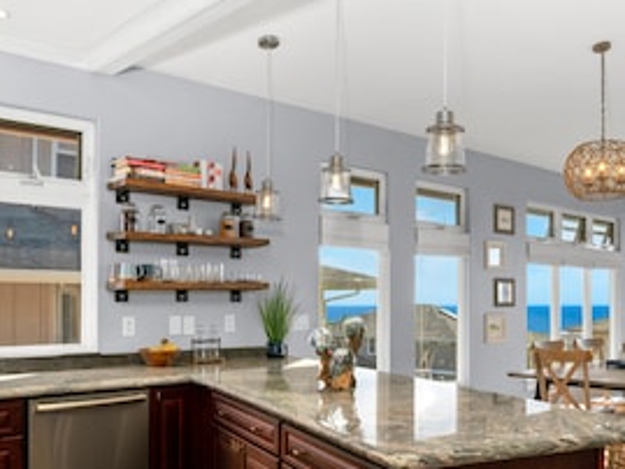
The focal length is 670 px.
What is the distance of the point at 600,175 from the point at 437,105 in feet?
4.59

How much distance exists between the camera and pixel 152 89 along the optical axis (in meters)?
4.40

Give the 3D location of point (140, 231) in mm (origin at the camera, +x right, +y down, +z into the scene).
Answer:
(-1001, 0, 4088)

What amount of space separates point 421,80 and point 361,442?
3.45 metres

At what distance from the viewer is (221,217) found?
176 inches

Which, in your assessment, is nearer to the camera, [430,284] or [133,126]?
[133,126]

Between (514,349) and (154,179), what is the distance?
4338mm

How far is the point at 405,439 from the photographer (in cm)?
182

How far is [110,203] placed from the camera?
13.7 feet

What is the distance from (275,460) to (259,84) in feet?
9.20

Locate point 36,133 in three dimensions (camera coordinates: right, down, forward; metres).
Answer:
(-1.57, -0.55, 4.08)

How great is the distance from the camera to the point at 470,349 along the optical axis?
6.34m

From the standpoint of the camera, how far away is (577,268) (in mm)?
7695

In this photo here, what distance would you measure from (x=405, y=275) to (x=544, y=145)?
2.03 metres

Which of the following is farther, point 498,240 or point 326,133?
point 498,240

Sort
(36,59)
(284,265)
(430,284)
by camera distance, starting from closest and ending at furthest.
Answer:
(36,59), (284,265), (430,284)

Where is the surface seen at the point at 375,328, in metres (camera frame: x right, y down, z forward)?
(0.55, 0.82, 5.67)

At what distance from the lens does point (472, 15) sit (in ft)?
12.9

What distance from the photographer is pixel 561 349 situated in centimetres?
443

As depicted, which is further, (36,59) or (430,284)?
(430,284)

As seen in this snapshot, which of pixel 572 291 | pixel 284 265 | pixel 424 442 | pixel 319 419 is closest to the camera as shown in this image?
pixel 424 442

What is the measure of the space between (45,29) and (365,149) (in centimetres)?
261

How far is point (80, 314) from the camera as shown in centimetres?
408
